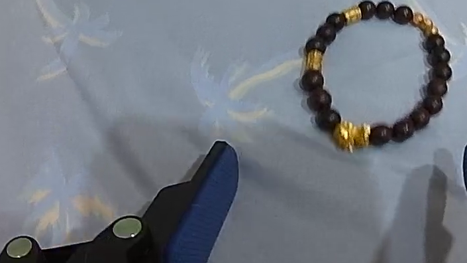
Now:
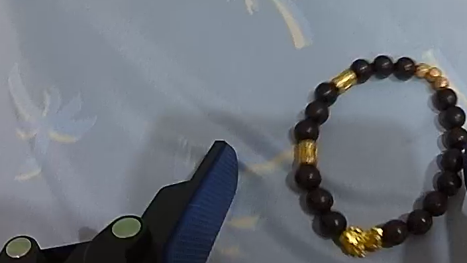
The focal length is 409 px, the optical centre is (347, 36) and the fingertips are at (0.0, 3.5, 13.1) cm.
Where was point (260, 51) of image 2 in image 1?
out of view
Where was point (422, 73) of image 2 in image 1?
[417, 21]
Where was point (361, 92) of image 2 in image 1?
[365, 26]
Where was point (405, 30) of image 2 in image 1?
out of view
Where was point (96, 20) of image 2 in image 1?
out of view
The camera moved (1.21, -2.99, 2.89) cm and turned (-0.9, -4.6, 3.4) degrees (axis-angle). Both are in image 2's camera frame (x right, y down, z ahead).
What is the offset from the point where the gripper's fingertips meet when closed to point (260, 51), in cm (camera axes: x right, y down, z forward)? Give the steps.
Same point in image 1: out of view, so can't triangulate
Estimated depth ≈ 15.3 cm
Right of the camera = (x − centre x) × depth / focal length = (260 − 347) × 15.3 / 409 = -3.3 cm
Down from the camera = (y − centre y) × depth / focal length = (51 − 36) × 15.3 / 409 = 0.6 cm
From the fingertips = (right, down, depth) − fingertips = (-3.3, 0.6, 15.3) − (0.0, 3.5, 13.1) = (-3.3, -2.9, 2.2) cm
Between the fingers? no
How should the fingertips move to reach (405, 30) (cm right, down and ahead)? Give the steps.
Same point in image 1: out of view, so can't triangulate
Estimated depth ≈ 16.4 cm
Right of the camera = (x − centre x) × depth / focal length = (405 − 347) × 16.4 / 409 = 2.3 cm
Down from the camera = (y − centre y) × depth / focal length = (30 − 36) × 16.4 / 409 = -0.2 cm
From the fingertips = (right, down, depth) − fingertips = (2.3, -0.2, 16.4) − (0.0, 3.5, 13.1) = (2.3, -3.7, 3.3) cm
Between the fingers? no
